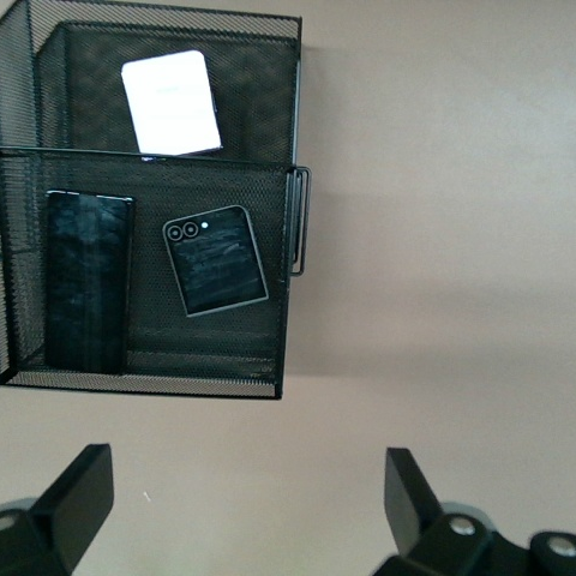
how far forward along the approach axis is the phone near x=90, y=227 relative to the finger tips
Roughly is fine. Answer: 10 in or so.
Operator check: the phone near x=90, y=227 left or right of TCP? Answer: The phone near x=90, y=227? left.
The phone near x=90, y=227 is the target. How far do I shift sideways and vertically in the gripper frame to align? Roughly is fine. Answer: It's 6 in to the left and 3 in up.
